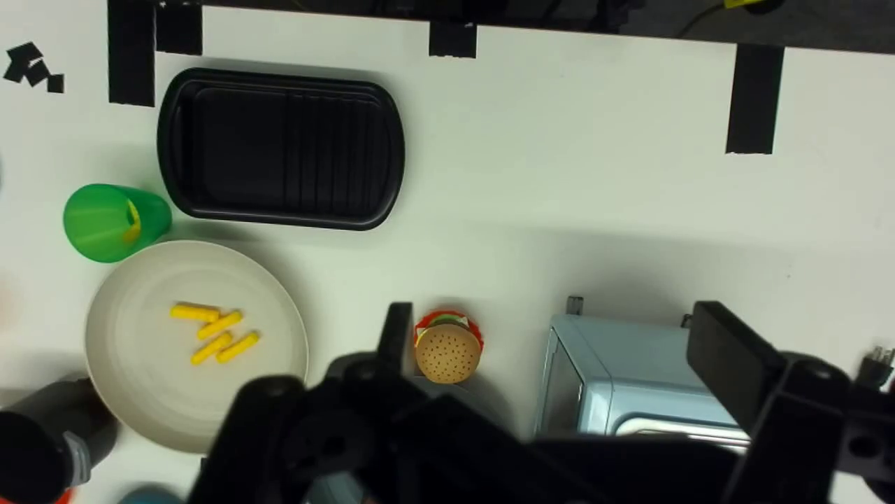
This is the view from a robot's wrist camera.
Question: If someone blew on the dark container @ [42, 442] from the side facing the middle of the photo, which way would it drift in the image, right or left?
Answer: left

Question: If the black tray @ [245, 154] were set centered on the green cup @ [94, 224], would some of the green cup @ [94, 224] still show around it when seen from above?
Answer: no

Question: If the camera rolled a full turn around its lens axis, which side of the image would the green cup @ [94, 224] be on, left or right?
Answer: left

